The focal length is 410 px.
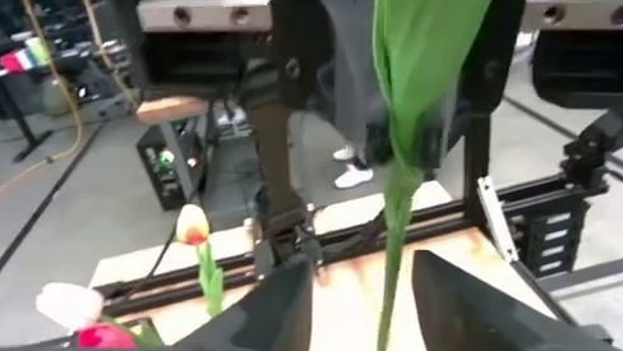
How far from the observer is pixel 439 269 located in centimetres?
9.0

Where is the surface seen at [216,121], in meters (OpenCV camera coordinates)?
(-0.710, -0.399, 3.162)

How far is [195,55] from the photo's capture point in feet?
0.554

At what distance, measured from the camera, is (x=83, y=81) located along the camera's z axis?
14.428 ft

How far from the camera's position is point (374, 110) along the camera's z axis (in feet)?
0.285

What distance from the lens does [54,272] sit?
231.6 centimetres

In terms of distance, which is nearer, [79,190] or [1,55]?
[79,190]

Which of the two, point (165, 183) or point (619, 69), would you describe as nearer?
point (619, 69)

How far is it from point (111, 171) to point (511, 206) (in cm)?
327.5

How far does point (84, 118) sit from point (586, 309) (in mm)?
4742

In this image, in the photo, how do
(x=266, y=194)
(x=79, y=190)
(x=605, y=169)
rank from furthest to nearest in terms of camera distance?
(x=79, y=190) → (x=605, y=169) → (x=266, y=194)

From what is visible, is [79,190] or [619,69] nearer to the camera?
[619,69]

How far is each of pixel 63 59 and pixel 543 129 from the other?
13.412 feet

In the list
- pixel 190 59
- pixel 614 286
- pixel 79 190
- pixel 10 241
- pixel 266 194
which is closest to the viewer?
pixel 190 59

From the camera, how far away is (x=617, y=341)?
1392mm

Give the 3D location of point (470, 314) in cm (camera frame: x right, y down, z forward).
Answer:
(2.8, 2.4, 7.0)

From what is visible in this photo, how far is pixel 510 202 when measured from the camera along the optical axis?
31.43 inches

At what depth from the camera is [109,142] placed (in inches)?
157.17

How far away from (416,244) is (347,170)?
2.013 metres

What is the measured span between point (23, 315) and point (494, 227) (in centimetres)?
226.4

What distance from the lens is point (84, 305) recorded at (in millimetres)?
315

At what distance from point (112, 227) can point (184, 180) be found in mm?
768

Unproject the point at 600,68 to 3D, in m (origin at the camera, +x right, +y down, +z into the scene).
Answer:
(0.106, -0.039, 0.148)
